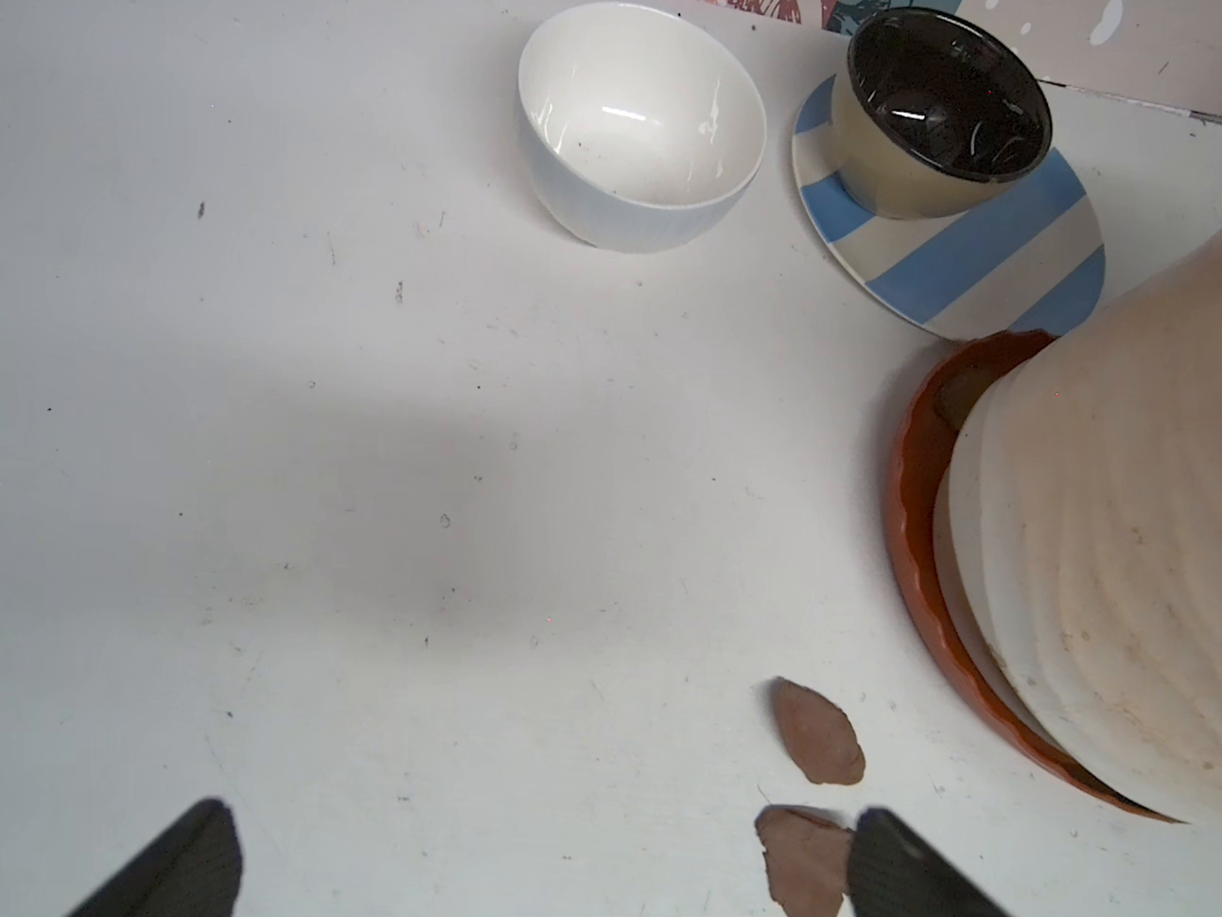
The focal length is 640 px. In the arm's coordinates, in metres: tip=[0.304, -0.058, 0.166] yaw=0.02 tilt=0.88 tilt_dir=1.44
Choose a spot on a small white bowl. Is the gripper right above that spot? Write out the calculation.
Small white bowl: at (645, 122)
Spot straight below the gripper: (474, 786)
Offset right in the picture ≈ 0.076 m
Offset up in the picture ≈ 0.297 m
Picture right, in the arm's axes = (cos(yaw), sin(yaw)) = (cos(0.02), sin(0.02)) = (1.000, 0.020)
Picture up, in the arm's axes = (-sin(yaw), cos(yaw)) = (-0.020, 1.000)
Move = offset right × picture right + offset up × picture up = 0.076 × (1.000, 0.020) + 0.297 × (-0.020, 1.000) = (0.070, 0.299) m
Goal = tip + move = (0.304, -0.058) + (0.070, 0.299) = (0.374, 0.241) m
Length of the move = √(0.070² + 0.299²) = 0.307 m
Lined up (within 0.02 m)? 0.307 ≥ 0.02, so no
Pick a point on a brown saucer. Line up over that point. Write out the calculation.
Brown saucer: at (986, 359)
Spot straight below the gripper: (474, 786)
Offset right in the picture ≈ 0.258 m
Offset up in the picture ≈ 0.187 m
Picture right, in the arm's axes = (cos(yaw), sin(yaw)) = (cos(0.02), sin(0.02)) = (1.000, 0.020)
Picture up, in the arm's axes = (-sin(yaw), cos(yaw)) = (-0.020, 1.000)
Move = offset right × picture right + offset up × picture up = 0.258 × (1.000, 0.020) + 0.187 × (-0.020, 1.000) = (0.254, 0.192) m
Goal = tip + move = (0.304, -0.058) + (0.254, 0.192) = (0.558, 0.134) m
Length of the move = √(0.254² + 0.192²) = 0.318 m
Lined up before moving (within 0.02 m)? 0.318 ≥ 0.02, so no
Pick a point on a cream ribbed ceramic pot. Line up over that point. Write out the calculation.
Cream ribbed ceramic pot: at (1206, 485)
Spot straight below the gripper: (474, 786)
Offset right in the picture ≈ 0.199 m
Offset up in the picture ≈ 0.075 m
Picture right, in the arm's axes = (cos(yaw), sin(yaw)) = (cos(0.02), sin(0.02)) = (1.000, 0.020)
Picture up, in the arm's axes = (-sin(yaw), cos(yaw)) = (-0.020, 1.000)
Move = offset right × picture right + offset up × picture up = 0.199 × (1.000, 0.020) + 0.075 × (-0.020, 1.000) = (0.198, 0.079) m
Goal = tip + move = (0.304, -0.058) + (0.198, 0.079) = (0.502, 0.021) m
Length of the move = √(0.198² + 0.079²) = 0.213 m
Lined up before moving (within 0.02 m)? 0.213 ≥ 0.02, so no
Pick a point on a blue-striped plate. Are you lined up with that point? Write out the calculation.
Blue-striped plate: at (979, 273)
Spot straight below the gripper: (474, 786)
Offset right in the picture ≈ 0.283 m
Offset up in the picture ≈ 0.250 m
Picture right, in the arm's axes = (cos(yaw), sin(yaw)) = (cos(0.02), sin(0.02)) = (1.000, 0.020)
Picture up, in the arm's axes = (-sin(yaw), cos(yaw)) = (-0.020, 1.000)
Move = offset right × picture right + offset up × picture up = 0.283 × (1.000, 0.020) + 0.250 × (-0.020, 1.000) = (0.278, 0.256) m
Goal = tip + move = (0.304, -0.058) + (0.278, 0.256) = (0.582, 0.198) m
Length of the move = √(0.278² + 0.256²) = 0.378 m
Lined up (within 0.02 m)? 0.378 ≥ 0.02, so no
